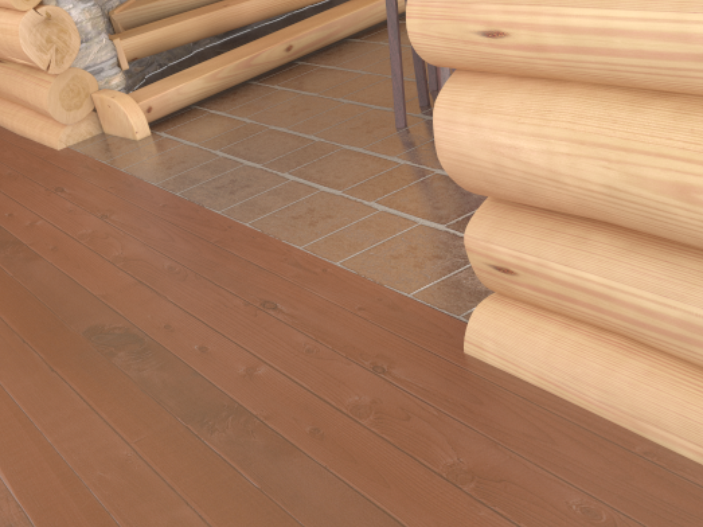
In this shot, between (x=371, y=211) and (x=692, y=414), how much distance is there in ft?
7.67

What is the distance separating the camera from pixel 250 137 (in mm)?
6666

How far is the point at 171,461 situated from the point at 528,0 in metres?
1.71

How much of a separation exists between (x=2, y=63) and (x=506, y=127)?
6133 mm

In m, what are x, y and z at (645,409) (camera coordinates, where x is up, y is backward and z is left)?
(-0.38, -3.13, -0.76)

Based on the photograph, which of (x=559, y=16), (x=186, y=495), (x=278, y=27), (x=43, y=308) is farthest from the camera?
(x=278, y=27)

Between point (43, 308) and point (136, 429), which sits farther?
point (43, 308)

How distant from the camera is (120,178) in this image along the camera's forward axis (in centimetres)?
661

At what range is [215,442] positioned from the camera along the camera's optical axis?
12.0 ft

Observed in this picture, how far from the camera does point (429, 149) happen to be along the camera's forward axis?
18.7 feet

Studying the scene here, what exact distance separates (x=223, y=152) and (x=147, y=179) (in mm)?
447

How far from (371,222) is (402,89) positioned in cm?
125

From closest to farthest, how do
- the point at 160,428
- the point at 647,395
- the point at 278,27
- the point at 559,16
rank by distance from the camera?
the point at 559,16, the point at 647,395, the point at 160,428, the point at 278,27

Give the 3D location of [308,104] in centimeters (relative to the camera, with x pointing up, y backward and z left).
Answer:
(93, -700, 25)

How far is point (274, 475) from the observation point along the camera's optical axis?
11.2 ft

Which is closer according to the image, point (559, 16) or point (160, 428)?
point (559, 16)

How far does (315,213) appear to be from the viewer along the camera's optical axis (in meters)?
5.30

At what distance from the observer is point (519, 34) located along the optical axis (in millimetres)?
3047

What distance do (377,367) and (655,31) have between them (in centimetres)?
157

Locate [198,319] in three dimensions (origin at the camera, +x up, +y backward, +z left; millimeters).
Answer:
(-215, -4555, 590)

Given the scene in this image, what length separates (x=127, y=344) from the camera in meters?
4.50

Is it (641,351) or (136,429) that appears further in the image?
(136,429)

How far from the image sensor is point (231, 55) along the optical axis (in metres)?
7.83
